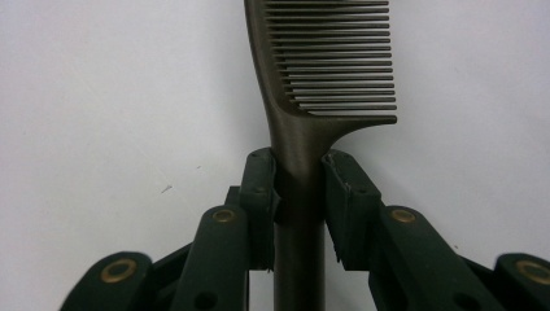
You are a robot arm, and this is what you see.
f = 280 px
What depth does the camera see the dark plastic comb near [310, 83] at? Round it.
Answer: 8cm
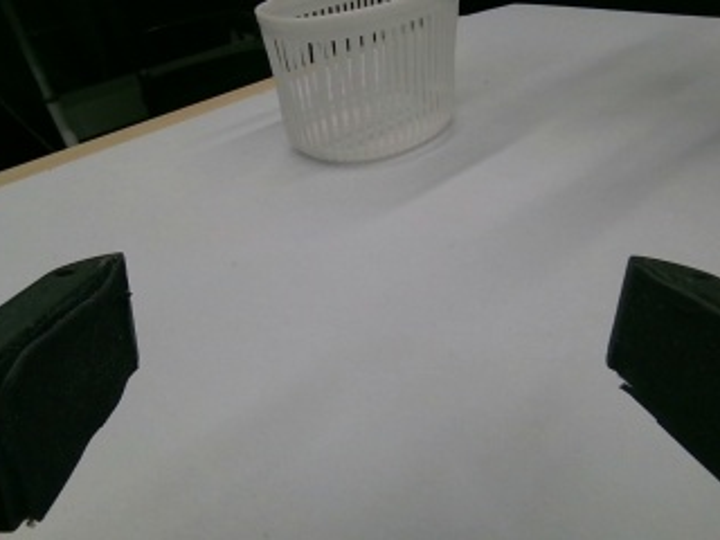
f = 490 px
What depth does the camera see the point at [129, 214] at? Round it.
Answer: 31cm
